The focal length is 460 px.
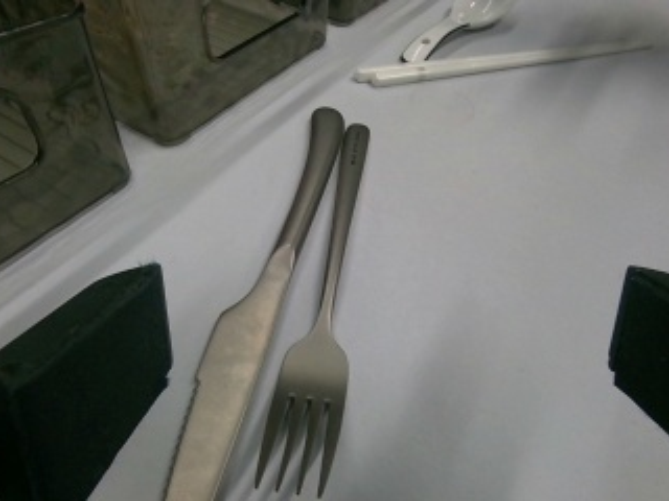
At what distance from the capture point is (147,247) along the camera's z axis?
19.1 cm

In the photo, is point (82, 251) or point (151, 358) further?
point (82, 251)

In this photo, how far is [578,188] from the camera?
234 mm

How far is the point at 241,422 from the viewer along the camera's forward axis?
0.479 feet

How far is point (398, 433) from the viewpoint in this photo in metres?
0.148

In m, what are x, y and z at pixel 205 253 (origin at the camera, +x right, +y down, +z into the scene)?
(-0.053, 0.001, 0.190)

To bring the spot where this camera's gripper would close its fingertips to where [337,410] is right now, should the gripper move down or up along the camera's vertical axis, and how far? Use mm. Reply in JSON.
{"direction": "down", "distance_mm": 45}

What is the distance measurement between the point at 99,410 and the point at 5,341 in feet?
0.403

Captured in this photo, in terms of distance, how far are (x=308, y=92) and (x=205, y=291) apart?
0.149 metres

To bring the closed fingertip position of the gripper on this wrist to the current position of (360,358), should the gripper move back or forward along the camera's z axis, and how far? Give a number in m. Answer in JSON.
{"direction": "forward", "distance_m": 0.051}

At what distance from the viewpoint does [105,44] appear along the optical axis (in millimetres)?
202

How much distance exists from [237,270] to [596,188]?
0.622 ft

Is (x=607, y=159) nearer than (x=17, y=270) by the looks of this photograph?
No

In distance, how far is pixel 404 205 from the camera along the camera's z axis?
21.7 centimetres

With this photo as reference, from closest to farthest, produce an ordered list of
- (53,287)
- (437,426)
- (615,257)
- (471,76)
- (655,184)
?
(437,426) → (53,287) → (615,257) → (655,184) → (471,76)

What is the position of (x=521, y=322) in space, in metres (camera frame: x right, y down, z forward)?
(0.075, 0.029, 0.179)

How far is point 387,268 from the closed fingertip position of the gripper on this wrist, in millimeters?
79

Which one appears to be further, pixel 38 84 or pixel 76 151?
pixel 76 151

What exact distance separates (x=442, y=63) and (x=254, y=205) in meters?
0.170

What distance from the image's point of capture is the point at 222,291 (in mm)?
179

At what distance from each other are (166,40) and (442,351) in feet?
0.572

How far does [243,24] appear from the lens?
0.266 meters

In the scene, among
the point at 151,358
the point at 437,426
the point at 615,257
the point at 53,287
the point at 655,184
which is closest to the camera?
the point at 151,358

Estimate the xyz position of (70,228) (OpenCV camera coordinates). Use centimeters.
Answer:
(-11.1, -0.9, 19.4)

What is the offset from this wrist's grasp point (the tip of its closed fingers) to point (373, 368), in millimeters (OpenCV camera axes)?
(1, 35, 49)

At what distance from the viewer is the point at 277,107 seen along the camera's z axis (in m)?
0.260

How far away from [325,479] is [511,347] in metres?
0.085
